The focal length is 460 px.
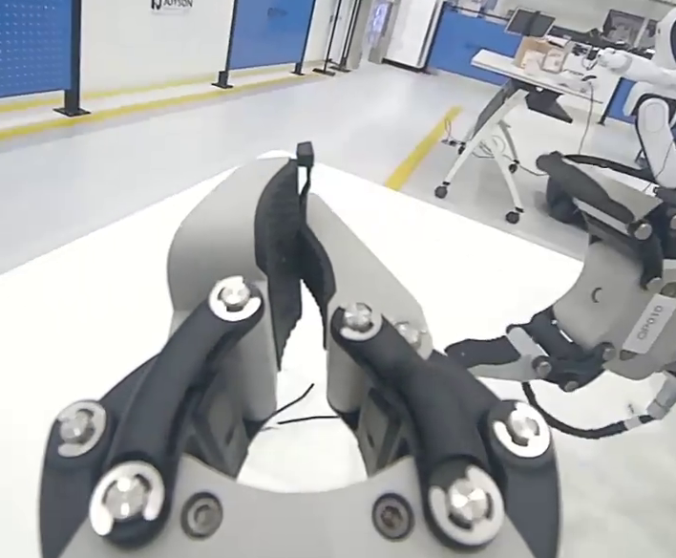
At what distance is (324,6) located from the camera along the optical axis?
163.82 inches

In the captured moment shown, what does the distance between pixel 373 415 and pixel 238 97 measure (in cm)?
349.9

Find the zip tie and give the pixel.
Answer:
(305, 161)

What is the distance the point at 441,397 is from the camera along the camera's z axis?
79 mm

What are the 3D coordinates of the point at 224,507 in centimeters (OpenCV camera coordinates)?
(-1.5, 3.0, 6.4)

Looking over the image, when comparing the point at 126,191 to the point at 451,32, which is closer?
the point at 126,191

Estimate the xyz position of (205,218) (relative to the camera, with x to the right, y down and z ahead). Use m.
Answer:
(-0.031, -0.014, 0.105)

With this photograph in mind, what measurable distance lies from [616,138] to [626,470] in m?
5.050

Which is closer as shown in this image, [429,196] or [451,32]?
[429,196]

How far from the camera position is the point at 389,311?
9.7 centimetres

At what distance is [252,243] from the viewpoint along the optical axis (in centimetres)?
10.3

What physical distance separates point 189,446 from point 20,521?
0.255m

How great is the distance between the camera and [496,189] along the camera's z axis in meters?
2.826

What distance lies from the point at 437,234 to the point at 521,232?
6.155ft

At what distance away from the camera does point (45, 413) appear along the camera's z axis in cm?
30.4

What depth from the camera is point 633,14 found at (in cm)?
486.0

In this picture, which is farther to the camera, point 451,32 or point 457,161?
point 451,32

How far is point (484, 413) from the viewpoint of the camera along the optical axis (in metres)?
0.080
